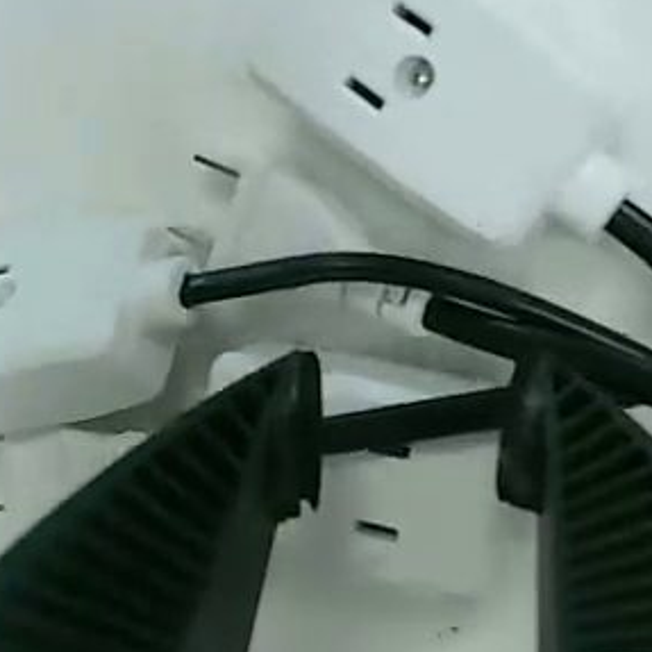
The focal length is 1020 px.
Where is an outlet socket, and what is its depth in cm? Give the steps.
Position in the image: (428, 103)
Endpoints: (374, 169), (483, 12)
Apparent size = sqrt((483 - 374)**2 + (169 - 12)**2) = 191 px
Physical size ~ 2.5 cm
Depth = focal length * physical size / apparent size = 1020 * 2.5 / 191 = 13.4 cm
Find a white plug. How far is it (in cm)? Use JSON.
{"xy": [405, 541], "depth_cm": 14.1}
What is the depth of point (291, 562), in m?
0.169
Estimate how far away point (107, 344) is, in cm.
15.2
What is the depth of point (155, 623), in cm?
9.0
